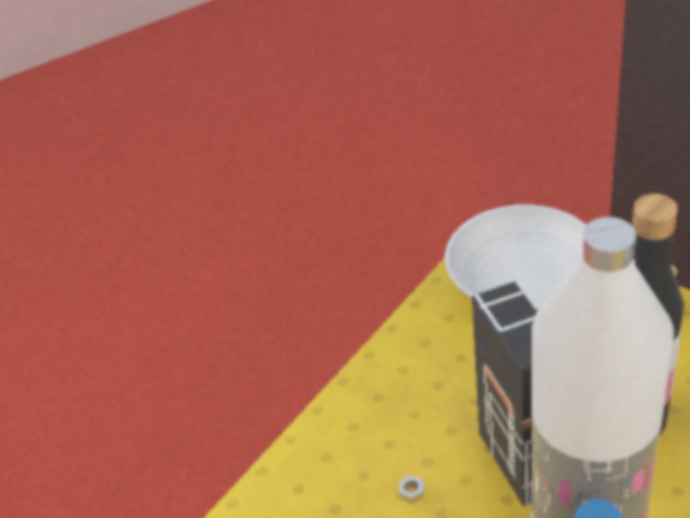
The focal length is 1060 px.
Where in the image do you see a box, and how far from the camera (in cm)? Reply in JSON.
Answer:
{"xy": [506, 380], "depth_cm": 76.8}

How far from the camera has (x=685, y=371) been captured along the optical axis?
0.917m

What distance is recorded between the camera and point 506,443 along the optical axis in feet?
2.692

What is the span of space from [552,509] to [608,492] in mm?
53

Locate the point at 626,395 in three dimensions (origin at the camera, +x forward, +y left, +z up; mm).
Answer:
(627, -171, -82)

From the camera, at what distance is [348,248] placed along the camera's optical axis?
2.501 m

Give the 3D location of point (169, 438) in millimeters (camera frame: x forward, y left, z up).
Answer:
(2132, 346, -357)

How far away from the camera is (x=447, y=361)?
3.160ft

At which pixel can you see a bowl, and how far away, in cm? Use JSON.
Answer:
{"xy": [517, 251], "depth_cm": 105.8}

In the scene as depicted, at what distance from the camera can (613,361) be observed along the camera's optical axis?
0.615 meters

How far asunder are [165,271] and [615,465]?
193.6 centimetres

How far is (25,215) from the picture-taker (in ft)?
8.972

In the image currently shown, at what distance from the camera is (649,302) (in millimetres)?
621

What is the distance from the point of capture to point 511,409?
2.552ft
